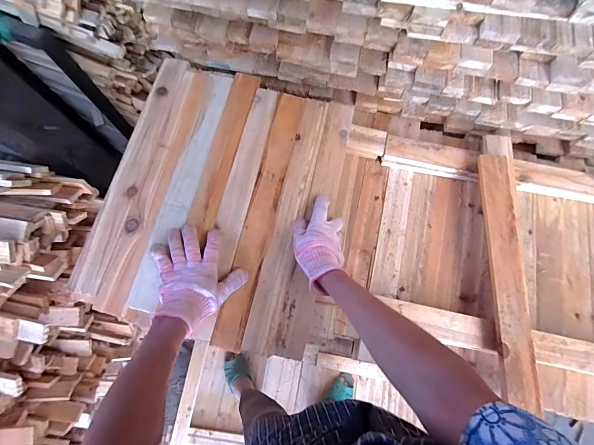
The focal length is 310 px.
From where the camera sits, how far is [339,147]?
623mm

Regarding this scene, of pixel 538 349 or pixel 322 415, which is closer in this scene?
pixel 538 349

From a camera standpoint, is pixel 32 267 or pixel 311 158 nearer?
pixel 311 158

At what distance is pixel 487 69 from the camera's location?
51.5cm

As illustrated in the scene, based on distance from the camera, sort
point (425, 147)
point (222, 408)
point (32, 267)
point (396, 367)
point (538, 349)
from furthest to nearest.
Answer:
point (222, 408)
point (32, 267)
point (425, 147)
point (538, 349)
point (396, 367)

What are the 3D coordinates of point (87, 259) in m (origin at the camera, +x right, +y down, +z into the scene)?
(-0.365, 0.065, 0.546)

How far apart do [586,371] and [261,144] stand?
701 millimetres

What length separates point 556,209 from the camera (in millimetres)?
639

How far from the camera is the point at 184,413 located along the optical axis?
1.144 m

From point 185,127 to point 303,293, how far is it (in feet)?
1.302

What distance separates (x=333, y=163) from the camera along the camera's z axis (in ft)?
2.009

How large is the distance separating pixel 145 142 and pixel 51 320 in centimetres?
61.7

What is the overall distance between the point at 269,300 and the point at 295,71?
457 millimetres

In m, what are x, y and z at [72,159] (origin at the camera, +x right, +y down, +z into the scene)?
(-1.517, -0.422, 2.140)

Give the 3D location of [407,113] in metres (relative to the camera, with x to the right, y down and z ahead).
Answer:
(0.246, -0.241, 0.691)

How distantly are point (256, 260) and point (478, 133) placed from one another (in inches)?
21.76

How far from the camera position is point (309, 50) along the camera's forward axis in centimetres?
59.9

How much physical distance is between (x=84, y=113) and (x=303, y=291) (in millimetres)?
1533

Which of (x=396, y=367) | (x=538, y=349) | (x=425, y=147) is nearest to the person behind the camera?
(x=396, y=367)

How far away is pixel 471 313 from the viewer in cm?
58.0

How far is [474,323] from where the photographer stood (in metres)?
0.545

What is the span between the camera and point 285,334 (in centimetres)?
52.1

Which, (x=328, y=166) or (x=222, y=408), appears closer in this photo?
(x=328, y=166)
